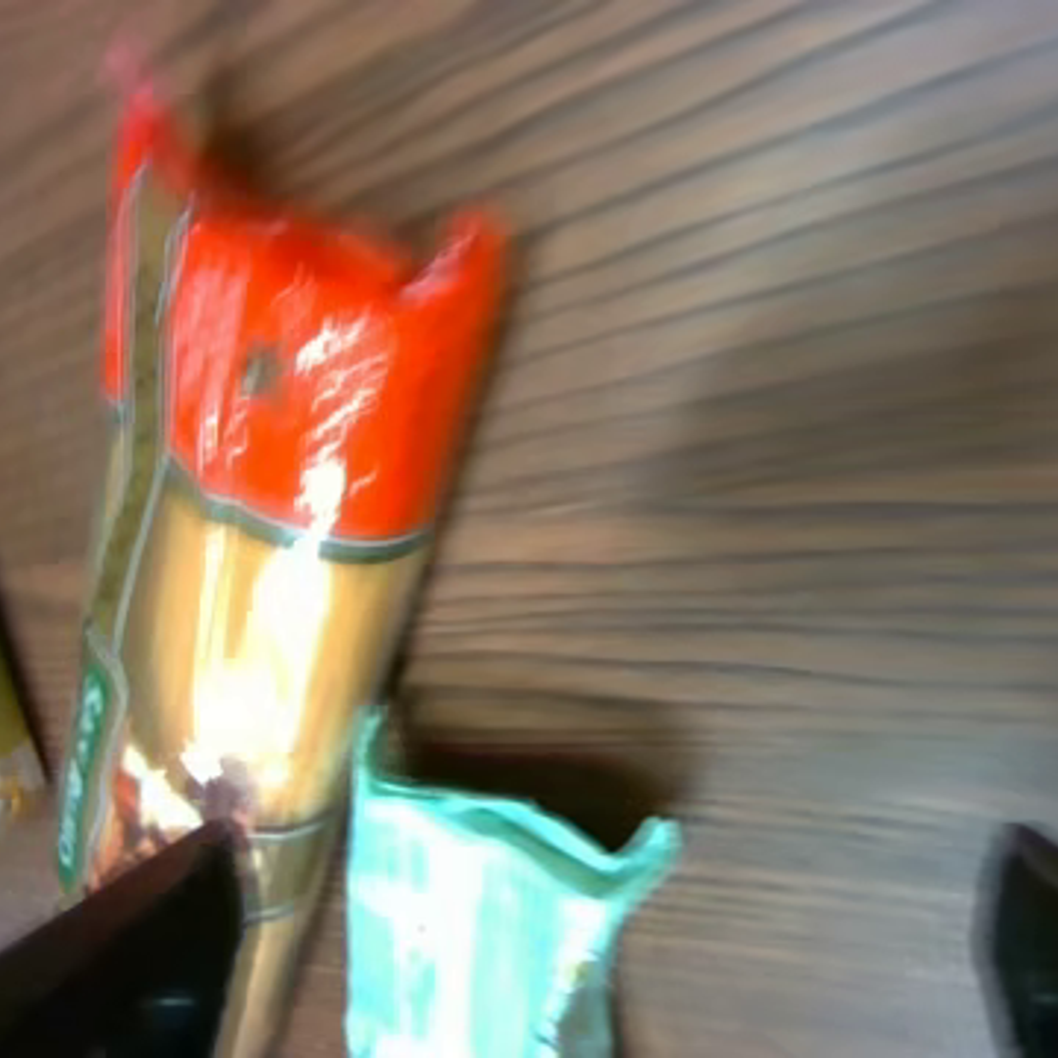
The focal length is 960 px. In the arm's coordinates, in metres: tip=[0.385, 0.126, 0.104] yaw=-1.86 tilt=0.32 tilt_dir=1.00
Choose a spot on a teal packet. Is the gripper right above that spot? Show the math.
Teal packet: at (495, 897)
Going straight down, the gripper lands at: (783, 520)
Gap right in the picture ≈ -0.054 m
Gap up in the picture ≈ -0.084 m
Picture right, in the arm's axes = (cos(yaw), sin(yaw)) = (cos(-1.86), sin(-1.86)) = (-0.285, -0.958)
Picture up, in the arm's axes = (-sin(yaw), cos(yaw)) = (0.958, -0.285)
Move = gap right * picture right + gap up * picture up = -0.054 * (-0.285, -0.958) + (-0.084) * (0.958, -0.285) = (-0.065, 0.076) m
New position = tip + move = (0.385, 0.126) + (-0.065, 0.076) = (0.320, 0.202) m
Distance to move = sqrt((-0.065)^2 + 0.076^2) = 0.100 m
Lined up (within 0.02 m)? 0.100 >= 0.02, so no
